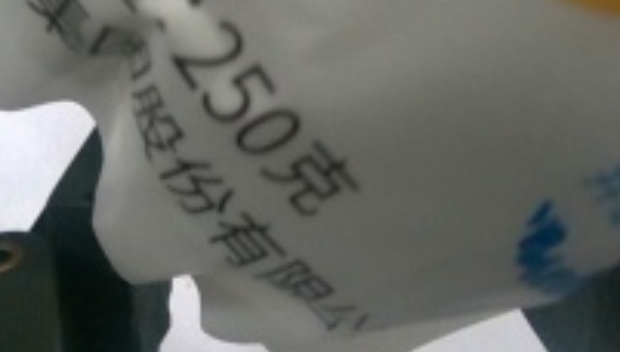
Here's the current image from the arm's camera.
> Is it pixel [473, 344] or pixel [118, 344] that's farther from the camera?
pixel [473, 344]
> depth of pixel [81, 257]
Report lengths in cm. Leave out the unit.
7.5
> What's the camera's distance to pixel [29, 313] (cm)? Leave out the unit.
6.3
